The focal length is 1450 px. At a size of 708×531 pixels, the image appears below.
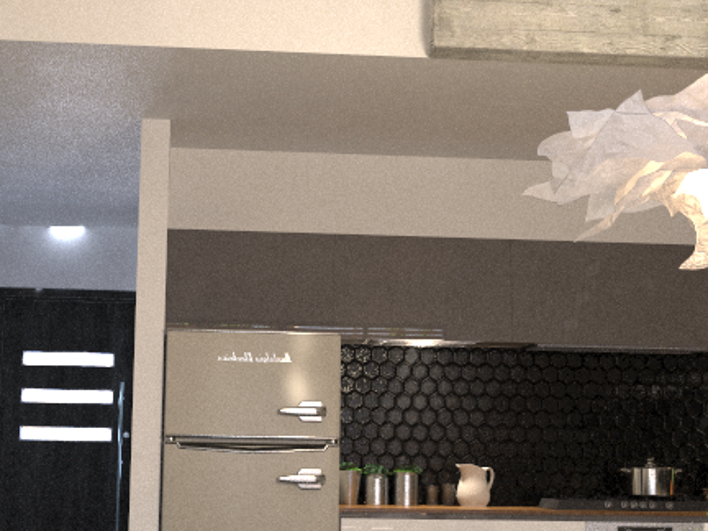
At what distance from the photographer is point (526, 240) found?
24.4 ft

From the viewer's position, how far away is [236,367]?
678 cm

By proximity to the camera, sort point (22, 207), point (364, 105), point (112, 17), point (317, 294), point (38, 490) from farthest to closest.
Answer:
point (38, 490), point (22, 207), point (317, 294), point (364, 105), point (112, 17)

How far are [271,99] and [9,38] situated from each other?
134cm

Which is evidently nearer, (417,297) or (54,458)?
(417,297)

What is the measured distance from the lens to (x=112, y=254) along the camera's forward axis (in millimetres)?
10240

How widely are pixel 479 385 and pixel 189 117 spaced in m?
2.10

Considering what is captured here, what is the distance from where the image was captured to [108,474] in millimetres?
10148

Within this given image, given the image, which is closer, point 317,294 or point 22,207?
point 317,294

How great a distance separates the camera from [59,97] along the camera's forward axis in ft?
21.6

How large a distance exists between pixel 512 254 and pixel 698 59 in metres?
1.81

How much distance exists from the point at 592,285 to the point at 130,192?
302 cm

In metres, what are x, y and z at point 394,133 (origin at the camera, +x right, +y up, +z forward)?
(0.20, 0.66, 7.24)

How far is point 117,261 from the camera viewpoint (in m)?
10.2

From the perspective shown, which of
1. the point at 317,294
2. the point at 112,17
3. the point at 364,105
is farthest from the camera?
the point at 317,294

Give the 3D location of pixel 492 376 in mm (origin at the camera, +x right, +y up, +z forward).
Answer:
(725, -581, 7659)

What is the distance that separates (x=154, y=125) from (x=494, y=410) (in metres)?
2.32

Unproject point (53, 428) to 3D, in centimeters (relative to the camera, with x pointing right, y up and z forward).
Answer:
(-212, -115, 1017)

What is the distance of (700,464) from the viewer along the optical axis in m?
7.74

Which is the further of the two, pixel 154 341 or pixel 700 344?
pixel 700 344

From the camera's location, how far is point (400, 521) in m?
6.90

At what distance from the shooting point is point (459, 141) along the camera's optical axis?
7.41 metres

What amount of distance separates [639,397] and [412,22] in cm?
281
